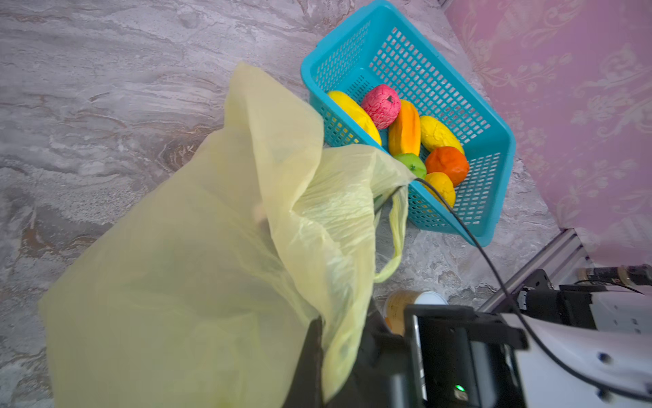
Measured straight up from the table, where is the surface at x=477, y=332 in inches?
approx. 7.8 in
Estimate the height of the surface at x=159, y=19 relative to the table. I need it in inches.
approx. 0.0 in
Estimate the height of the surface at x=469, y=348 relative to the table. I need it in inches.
approx. 7.6 in
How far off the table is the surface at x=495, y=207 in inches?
approx. 4.2 in
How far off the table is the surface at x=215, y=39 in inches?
approx. 0.0 in
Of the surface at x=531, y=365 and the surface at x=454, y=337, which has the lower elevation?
the surface at x=454, y=337
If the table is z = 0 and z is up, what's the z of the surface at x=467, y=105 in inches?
approx. 3.2 in
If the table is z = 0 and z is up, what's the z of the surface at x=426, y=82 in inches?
approx. 2.5 in
